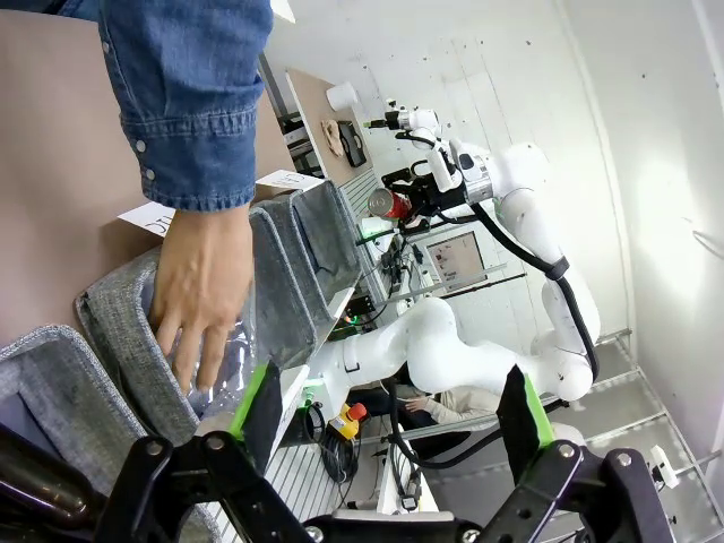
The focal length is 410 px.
Q: Out of the spot at pixel (584, 425) and the spot at pixel (436, 316), which one is the farther away? Answer in a sentence.
A: My answer is the spot at pixel (584, 425).
Q: Which is the more faraway one, the spot at pixel (701, 355) or the spot at pixel (638, 401)? Answer in a sentence.
A: The spot at pixel (638, 401) is more distant.
Q: At what distance from the camera does the spot at pixel (645, 446) appear? Tell me briefly.
A: 255 cm.
Q: What's the distance between the spot at pixel (436, 316) and the spot at pixel (638, 401)? Tell me briefly.
A: Roughly 330 cm.
